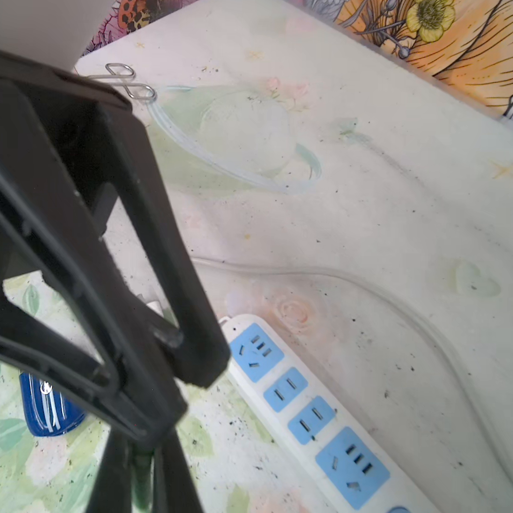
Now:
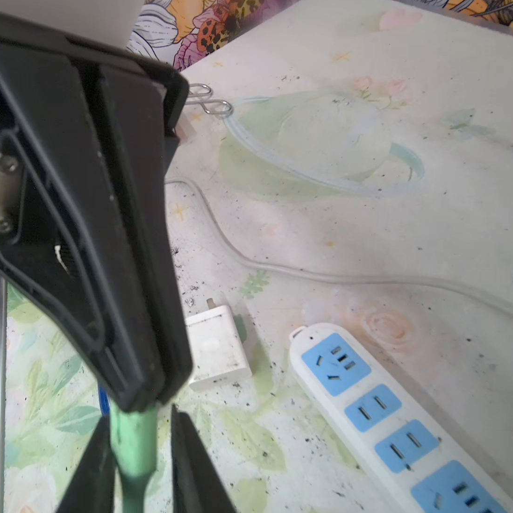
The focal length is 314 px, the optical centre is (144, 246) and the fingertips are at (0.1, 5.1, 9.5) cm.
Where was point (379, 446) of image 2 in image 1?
[291, 423]
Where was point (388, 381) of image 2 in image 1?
[297, 364]
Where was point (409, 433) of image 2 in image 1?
[314, 408]
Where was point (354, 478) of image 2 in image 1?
[270, 451]
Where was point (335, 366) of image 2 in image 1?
[255, 354]
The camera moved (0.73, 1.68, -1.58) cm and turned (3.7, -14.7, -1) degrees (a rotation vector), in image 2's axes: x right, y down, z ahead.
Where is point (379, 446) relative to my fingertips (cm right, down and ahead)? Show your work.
Match in image 1: (291, 423)
Lens distortion: small
With the camera's turn undone = (291, 423) rotated by (-3.7, 14.7, 1) degrees = (412, 491)
Parallax in y = 491 − 446 = 45 px
Pixels from centre = 491 − 246 = 245 px
Depth = (focal length × move down − pixels from centre × move ahead) / parallax = (314 × 1.68 − 245 × (-1.58)) / 45 = (527.52 − (-387.1)) / 45 = 914.62 / 45 = 20.3 cm
Right of the camera ≈ 15.3 cm
Down from the camera ≈ 12.0 cm
From the fingertips = (right, down, depth) − fingertips = (15.3, 12.0, 20.3) − (0.1, 5.1, 9.5) = (15.2, 6.9, 10.8) cm
Between the fingers? no
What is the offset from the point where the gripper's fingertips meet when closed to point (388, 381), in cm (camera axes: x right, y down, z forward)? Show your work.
Match in image 1: (297, 364)
Lens distortion: small
With the camera's turn undone = (297, 364) rotated by (-3.7, 14.7, 1) degrees = (418, 417)
Parallax in y = 417 − 381 = 36 px
Pixels from centre = 417 − 246 = 171 px
Depth = (focal length × move down − pixels from centre × move ahead) / parallax = (314 × 1.68 − 171 × (-1.58)) / 36 = (527.52 − (-270.18)) / 36 = 797.7 / 36 = 22.2 cm
Right of the camera ≈ 17.3 cm
Down from the camera ≈ 8.9 cm
From the fingertips = (right, down, depth) − fingertips = (17.3, 8.9, 22.2) − (0.1, 5.1, 9.5) = (17.2, 3.8, 12.7) cm
Between the fingers? no
